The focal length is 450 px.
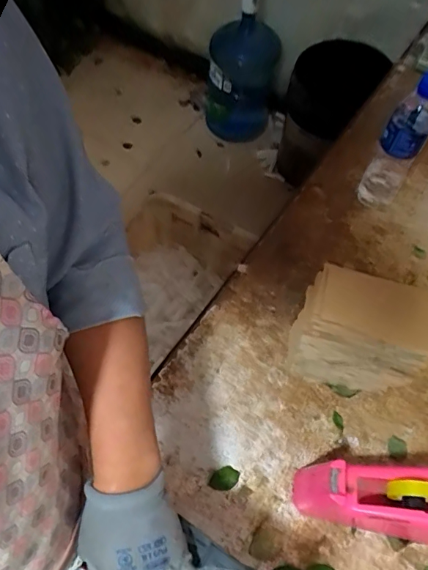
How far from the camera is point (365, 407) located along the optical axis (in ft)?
2.07

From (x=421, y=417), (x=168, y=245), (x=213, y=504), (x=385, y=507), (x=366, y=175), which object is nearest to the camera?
(x=385, y=507)

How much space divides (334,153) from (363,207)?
261mm

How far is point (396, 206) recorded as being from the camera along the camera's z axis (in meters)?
0.80

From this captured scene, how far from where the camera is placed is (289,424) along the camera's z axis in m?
0.61

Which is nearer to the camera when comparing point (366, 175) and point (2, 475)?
point (2, 475)

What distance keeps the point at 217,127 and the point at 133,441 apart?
170.5 cm

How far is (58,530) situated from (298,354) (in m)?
0.36

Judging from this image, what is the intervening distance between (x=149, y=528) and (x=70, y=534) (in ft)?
0.28

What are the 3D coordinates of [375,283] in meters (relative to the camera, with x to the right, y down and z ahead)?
(0.193, 0.002, 0.565)

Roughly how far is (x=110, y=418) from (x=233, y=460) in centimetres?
26.3

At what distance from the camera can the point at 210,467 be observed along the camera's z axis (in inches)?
22.38

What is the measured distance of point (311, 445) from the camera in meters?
0.59

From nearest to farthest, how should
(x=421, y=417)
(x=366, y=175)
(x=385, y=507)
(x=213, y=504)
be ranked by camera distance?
1. (x=385, y=507)
2. (x=213, y=504)
3. (x=421, y=417)
4. (x=366, y=175)

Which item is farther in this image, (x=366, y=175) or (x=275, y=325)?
(x=366, y=175)

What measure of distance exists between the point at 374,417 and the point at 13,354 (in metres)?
0.52

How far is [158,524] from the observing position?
357 millimetres

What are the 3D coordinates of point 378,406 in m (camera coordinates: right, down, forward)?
(0.229, 0.171, 0.631)

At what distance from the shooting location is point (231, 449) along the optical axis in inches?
23.01

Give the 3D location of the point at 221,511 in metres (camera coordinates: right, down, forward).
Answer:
(0.010, 0.288, 0.546)

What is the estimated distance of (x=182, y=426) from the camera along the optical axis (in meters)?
0.60

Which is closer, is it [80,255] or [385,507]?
[80,255]

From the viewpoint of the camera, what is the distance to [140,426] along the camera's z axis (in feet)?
1.25
